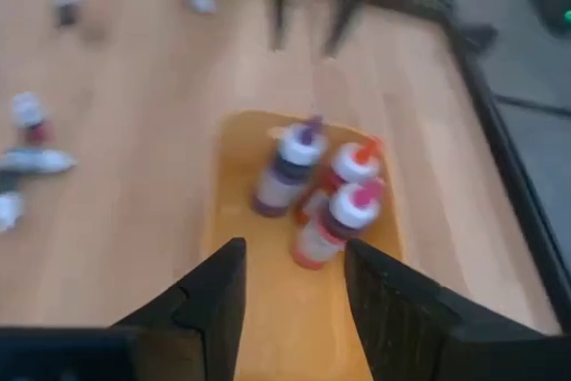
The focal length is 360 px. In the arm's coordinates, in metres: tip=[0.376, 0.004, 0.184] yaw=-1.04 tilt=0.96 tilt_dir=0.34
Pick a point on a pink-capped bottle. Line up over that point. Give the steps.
Pink-capped bottle: pixel (353, 207)
Spot straight below the gripper: (205, 361)
Error right in the picture ≈ 0.079 m
Error up in the picture ≈ 0.086 m
Picture right, in the arm's axes = (cos(yaw), sin(yaw)) = (cos(-1.04), sin(-1.04)) = (0.506, -0.862)
Picture up, in the arm's axes = (-sin(yaw), cos(yaw)) = (0.862, 0.506)
Move = error right × picture right + error up × picture up = 0.079 × (0.506, -0.862) + 0.086 × (0.862, 0.506) = (0.114, -0.025) m
Goal = tip + move = (0.376, 0.004) + (0.114, -0.025) = (0.490, -0.021) m
Distance to move = √(0.114² + (-0.025)²) = 0.117 m
Lined up already (within 0.02 m)? 0.117 ≥ 0.02, so no
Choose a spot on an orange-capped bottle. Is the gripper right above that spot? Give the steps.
Orange-capped bottle: pixel (353, 168)
Spot straight below the gripper: (205, 361)
Error right in the picture ≈ 0.083 m
Error up in the picture ≈ 0.118 m
Picture right, in the arm's axes = (cos(yaw), sin(yaw)) = (cos(-1.04), sin(-1.04)) = (0.506, -0.862)
Picture up, in the arm's axes = (-sin(yaw), cos(yaw)) = (0.862, 0.506)
Move = error right × picture right + error up × picture up = 0.083 × (0.506, -0.862) + 0.118 × (0.862, 0.506) = (0.144, -0.012) m
Goal = tip + move = (0.376, 0.004) + (0.144, -0.012) = (0.520, -0.008) m
Distance to move = √(0.144² + (-0.012)²) = 0.144 m
Lined up (within 0.02 m)? 0.144 ≥ 0.02, so no
